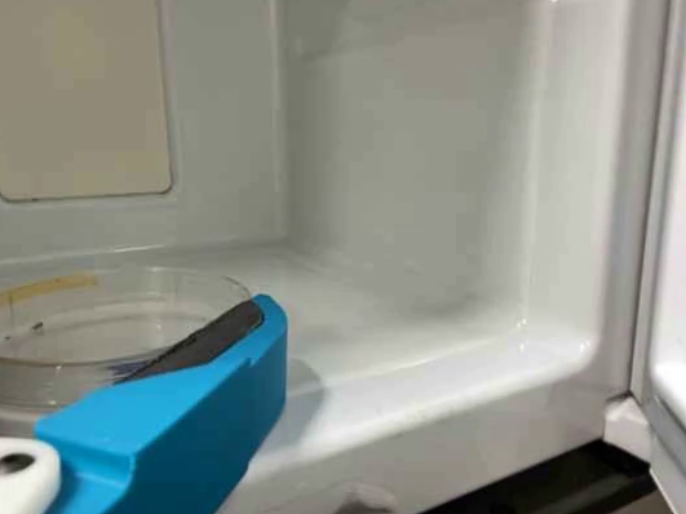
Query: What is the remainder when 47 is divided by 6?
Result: The remainder is 5.
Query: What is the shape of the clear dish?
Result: The clear dish is round and shallow.
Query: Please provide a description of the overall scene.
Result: The photo shows the white, glossy interior of an appliance resembling a microwave oven, with its door open at the right. A clear, shallow dish is at the left, beside a blue gripper finger with a dark pad. A dark surface is partly visible beneath the appliance at the lower right.
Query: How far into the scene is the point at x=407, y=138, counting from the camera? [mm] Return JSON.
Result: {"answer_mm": 296}
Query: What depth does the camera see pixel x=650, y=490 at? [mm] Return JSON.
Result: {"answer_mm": 216}
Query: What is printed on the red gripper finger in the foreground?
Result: The gripper finger in the foreground is blue rather than red, and no printing is visible on it.
